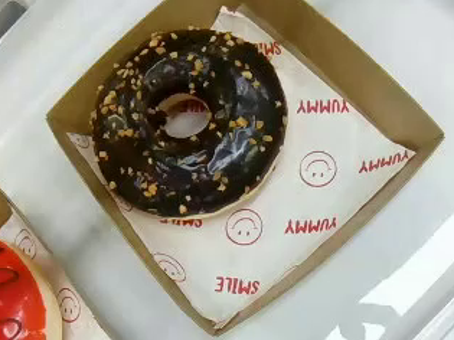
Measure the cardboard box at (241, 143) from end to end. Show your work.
Actual size: about 14.7 cm
Edge pixels: (133, 28), (339, 248)
Apparent size = sqrt((339 - 133)^2 + (248 - 28)^2) = 301 px
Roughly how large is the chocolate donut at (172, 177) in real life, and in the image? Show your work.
Actual size: about 9.3 cm
Edge pixels: (91, 123), (286, 123)
Apparent size = 286 - 91 = 195 px
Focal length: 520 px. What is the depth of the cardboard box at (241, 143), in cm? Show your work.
Distance = focal length * actual size / apparent size = 520 * 14.7 / 301 = 25.4 cm
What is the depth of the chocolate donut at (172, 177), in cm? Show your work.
Distance = focal length * actual size / apparent size = 520 * 9.3 / 195 = 24.8 cm
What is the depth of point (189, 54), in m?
0.237
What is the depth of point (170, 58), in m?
0.239
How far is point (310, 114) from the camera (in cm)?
24.6
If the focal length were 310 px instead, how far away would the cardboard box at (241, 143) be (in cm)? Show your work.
Distance = focal length * actual size / apparent size = 310 * 14.7 / 301 = 15.1 cm
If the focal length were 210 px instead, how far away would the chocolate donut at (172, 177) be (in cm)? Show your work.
Distance = focal length * actual size / apparent size = 210 * 9.3 / 195 = 10.0 cm
